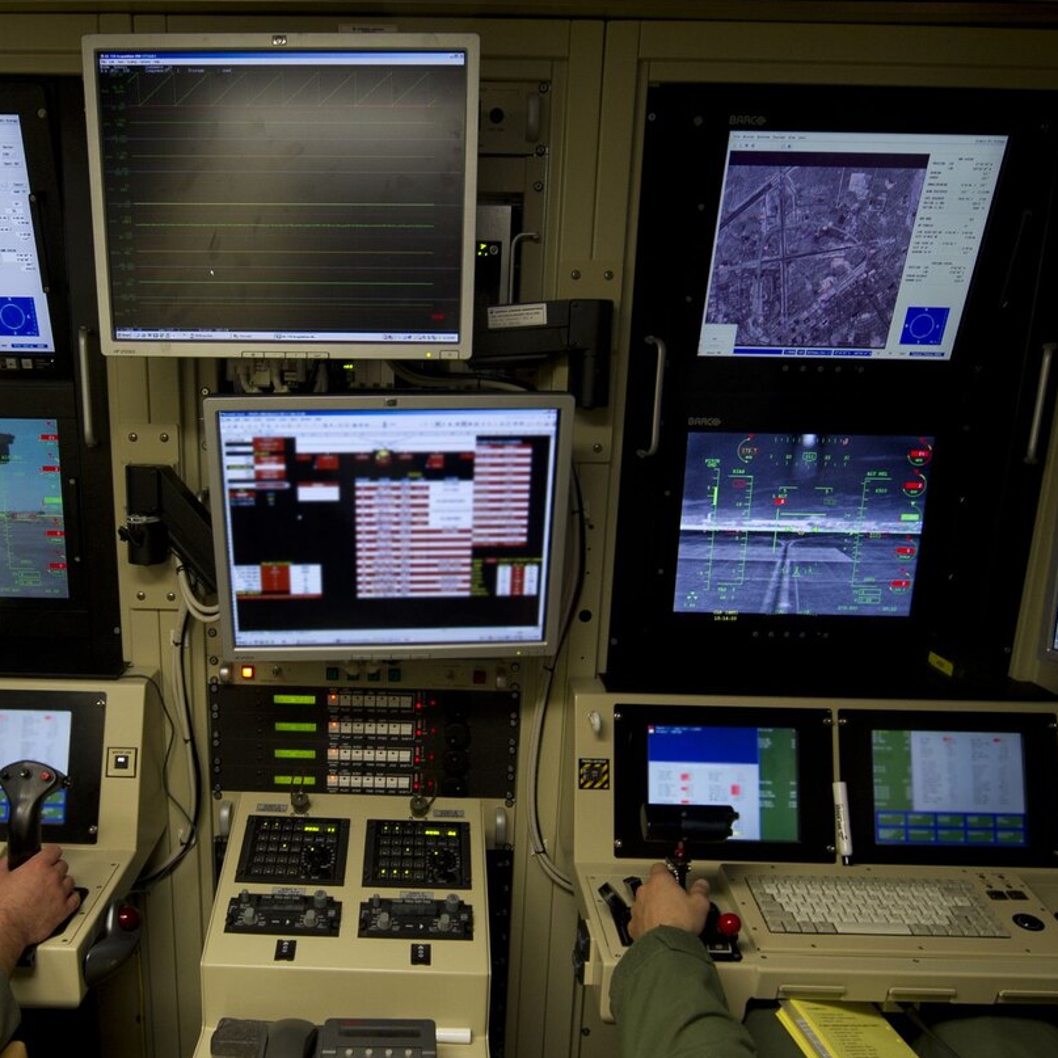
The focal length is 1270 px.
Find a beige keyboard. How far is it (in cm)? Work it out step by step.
Position in the image: (872, 906)
Edge pixels: (749, 890), (1008, 932)
Size in pixels = sqrt((1008 - 749)^2 + (932 - 890)^2) = 262 px
Real size ≈ 26.2 cm
Distance from the camera = focal length * real size / size in pixels = 1270 * 26.2 / 262 = 127.0 cm
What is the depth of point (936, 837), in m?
1.375
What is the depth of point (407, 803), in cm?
143.7
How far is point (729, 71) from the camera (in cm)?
128.7
